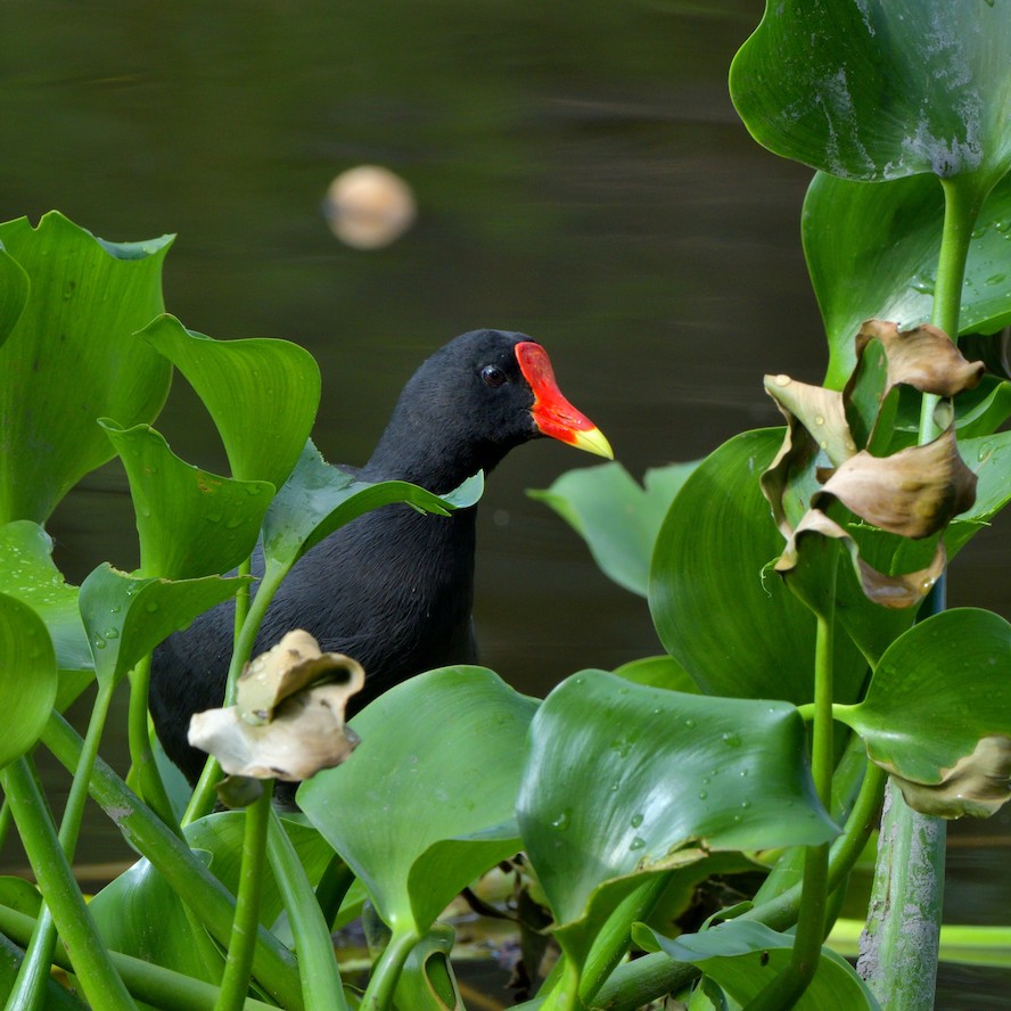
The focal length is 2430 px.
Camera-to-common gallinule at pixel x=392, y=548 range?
I'd say 705 mm.

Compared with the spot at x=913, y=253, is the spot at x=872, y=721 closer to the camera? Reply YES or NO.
YES.

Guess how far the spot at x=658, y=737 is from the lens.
Close to 413 mm.

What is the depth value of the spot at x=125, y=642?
I'd say 444 mm.

